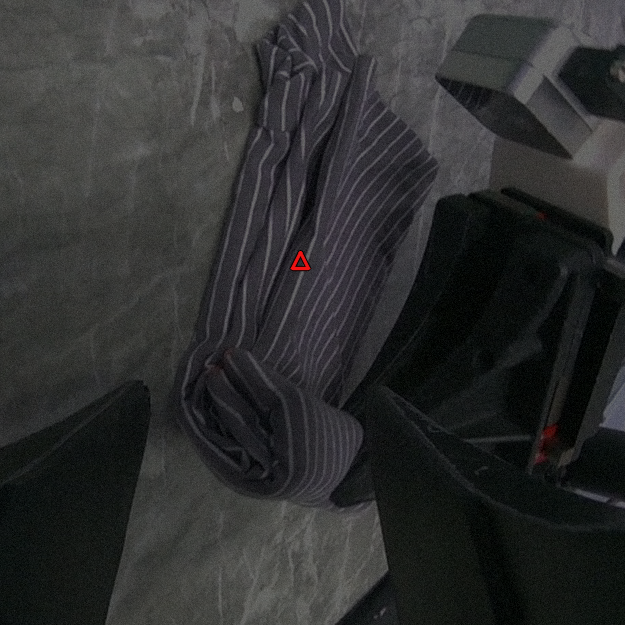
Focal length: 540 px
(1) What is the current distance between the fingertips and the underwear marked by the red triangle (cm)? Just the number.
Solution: 9
